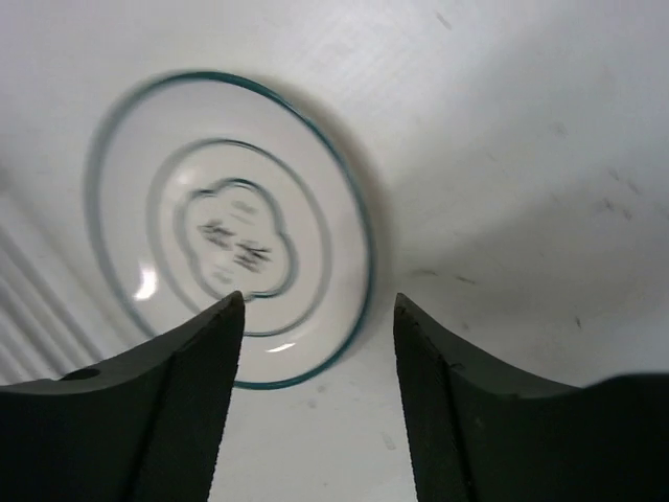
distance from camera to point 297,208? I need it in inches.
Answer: 8.3 in
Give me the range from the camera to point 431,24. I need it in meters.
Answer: 0.168 m
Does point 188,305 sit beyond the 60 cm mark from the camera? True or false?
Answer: false
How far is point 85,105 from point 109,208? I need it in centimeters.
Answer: 6.3 cm
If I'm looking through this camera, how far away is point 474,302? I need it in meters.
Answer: 0.202 m
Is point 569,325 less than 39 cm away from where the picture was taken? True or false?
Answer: true
